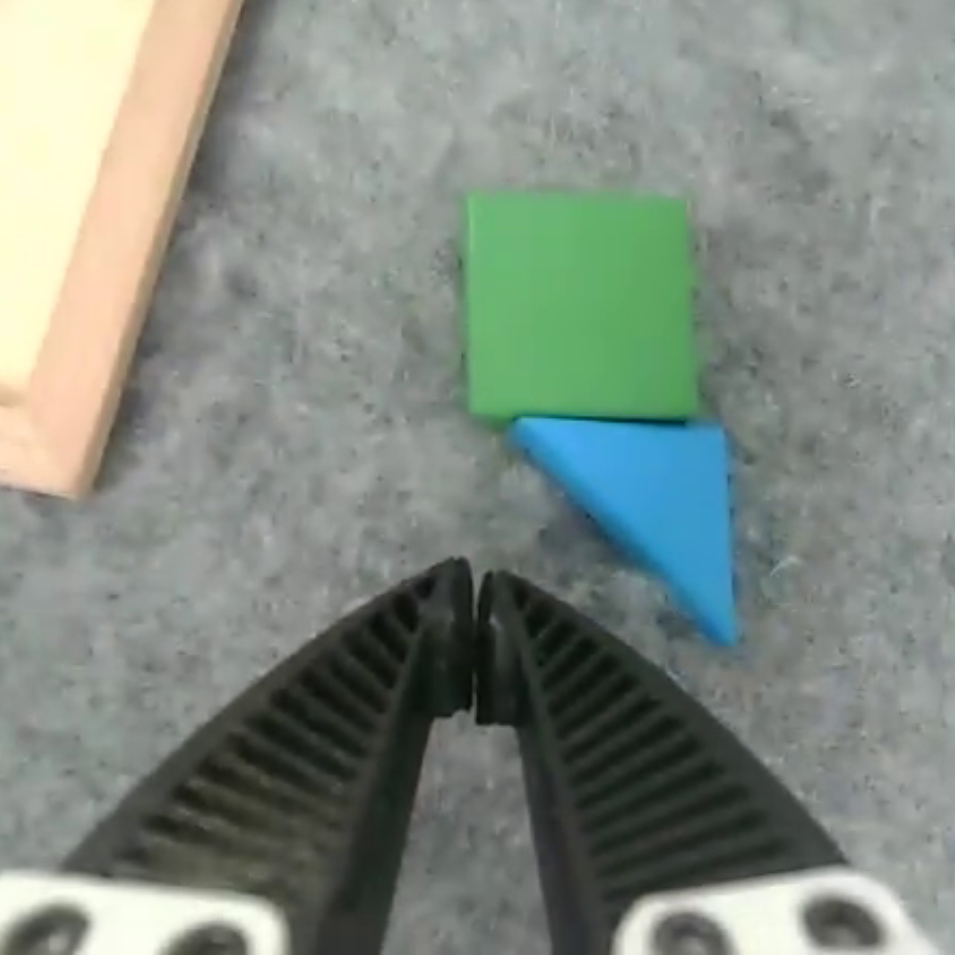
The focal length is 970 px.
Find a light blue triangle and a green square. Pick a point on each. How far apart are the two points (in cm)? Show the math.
Light blue triangle: pixel (649, 501), depth ≈ 14.9 cm
Green square: pixel (578, 305), depth ≈ 15.0 cm
Offset across the image ≈ 3.2 cm
Depth offset = 15.0 - 14.9 = 0.1 cm
Distance = √(offset across the image² + depth offset²) = √(3.2² + 0.1²) = 3.2 cm
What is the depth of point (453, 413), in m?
0.153
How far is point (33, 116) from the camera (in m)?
0.139
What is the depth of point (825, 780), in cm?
16.1
